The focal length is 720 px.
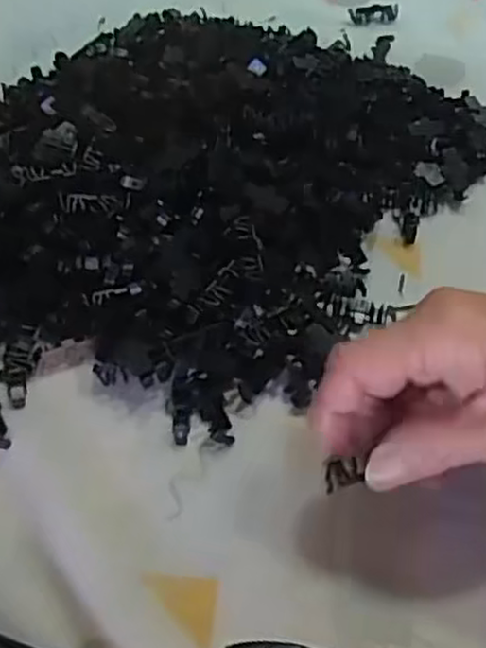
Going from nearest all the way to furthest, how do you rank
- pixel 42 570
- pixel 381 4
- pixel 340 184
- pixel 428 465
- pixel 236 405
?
pixel 428 465
pixel 42 570
pixel 236 405
pixel 340 184
pixel 381 4

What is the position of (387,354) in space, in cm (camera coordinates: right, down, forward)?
(5.3, 1.1, 26.8)

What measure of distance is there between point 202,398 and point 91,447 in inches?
2.08

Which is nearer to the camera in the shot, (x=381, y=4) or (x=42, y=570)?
(x=42, y=570)

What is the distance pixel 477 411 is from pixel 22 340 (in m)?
0.209

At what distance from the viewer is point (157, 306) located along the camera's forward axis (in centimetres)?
34.3

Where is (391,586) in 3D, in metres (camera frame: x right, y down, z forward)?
(0.059, 0.102, 0.297)

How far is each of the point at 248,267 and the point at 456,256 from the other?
116 millimetres

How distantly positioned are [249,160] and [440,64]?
0.168 meters

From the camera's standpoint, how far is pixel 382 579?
299mm

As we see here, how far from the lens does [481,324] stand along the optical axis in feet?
0.858

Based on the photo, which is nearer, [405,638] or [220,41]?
[405,638]

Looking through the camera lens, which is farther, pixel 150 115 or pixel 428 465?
pixel 150 115

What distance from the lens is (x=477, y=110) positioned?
0.422m

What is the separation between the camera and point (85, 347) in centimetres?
34.6

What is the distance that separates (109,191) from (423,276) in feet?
0.546

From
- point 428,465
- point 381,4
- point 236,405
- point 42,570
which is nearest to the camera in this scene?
point 428,465

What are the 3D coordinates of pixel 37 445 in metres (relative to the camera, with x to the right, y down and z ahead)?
(-0.089, 0.051, 0.330)

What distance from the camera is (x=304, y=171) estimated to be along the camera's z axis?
371 mm

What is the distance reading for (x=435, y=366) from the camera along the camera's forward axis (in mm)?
263

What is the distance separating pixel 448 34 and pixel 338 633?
37.4 cm

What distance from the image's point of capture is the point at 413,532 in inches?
12.09

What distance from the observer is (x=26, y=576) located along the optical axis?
0.986 ft
